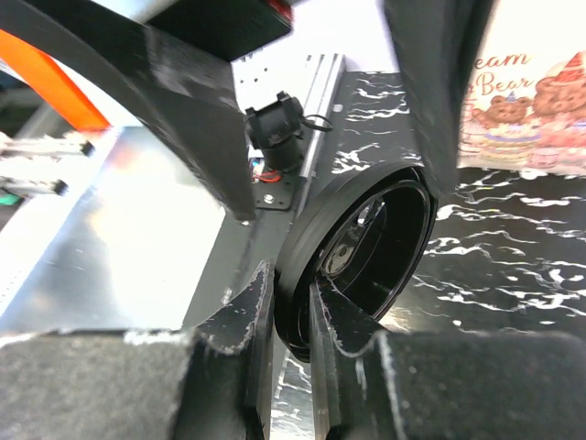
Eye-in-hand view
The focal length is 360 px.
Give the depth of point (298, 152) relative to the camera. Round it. 23 inches.
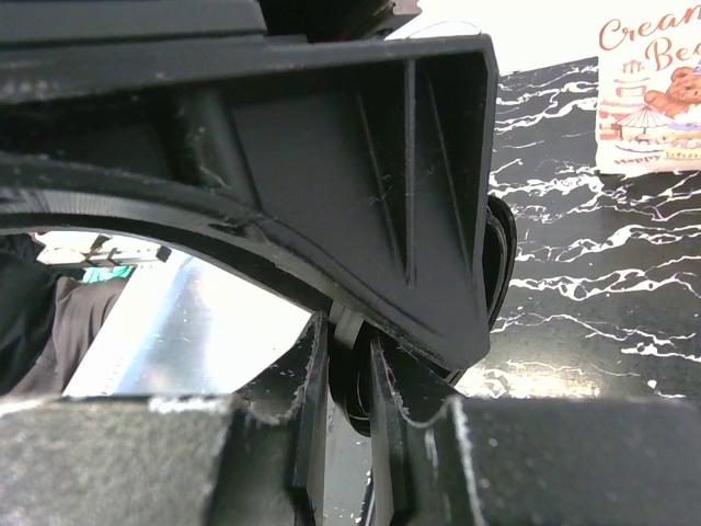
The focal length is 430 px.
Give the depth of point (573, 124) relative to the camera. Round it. 22 inches.
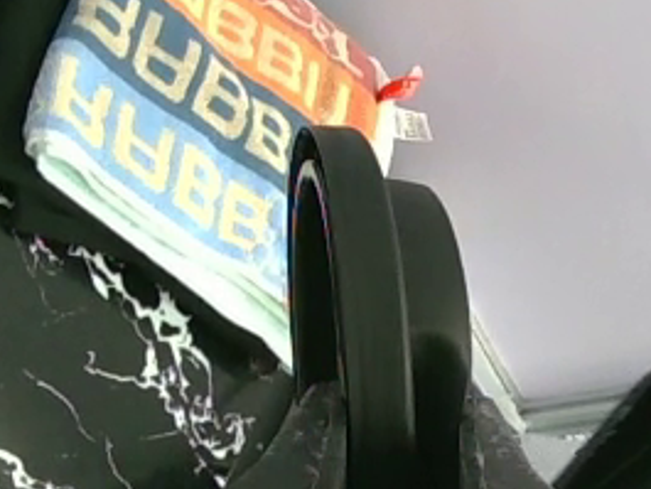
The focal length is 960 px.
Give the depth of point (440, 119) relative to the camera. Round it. 31 inches.
